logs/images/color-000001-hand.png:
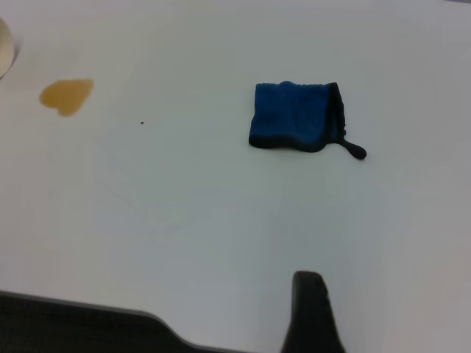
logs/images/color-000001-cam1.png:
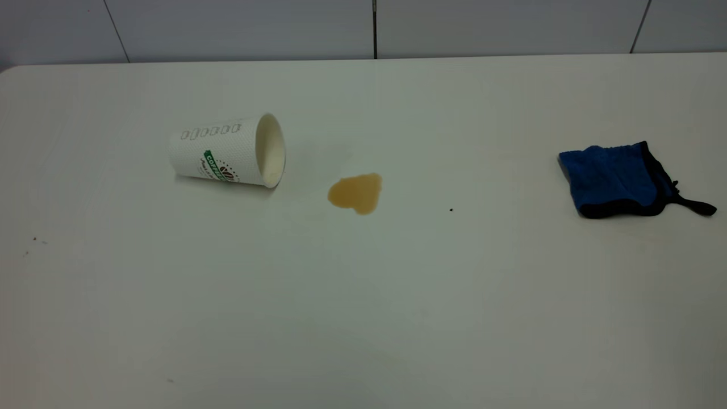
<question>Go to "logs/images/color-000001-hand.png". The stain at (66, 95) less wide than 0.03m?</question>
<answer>no</answer>
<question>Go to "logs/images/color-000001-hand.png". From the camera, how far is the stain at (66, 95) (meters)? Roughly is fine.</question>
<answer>Its depth is about 0.62m.</answer>
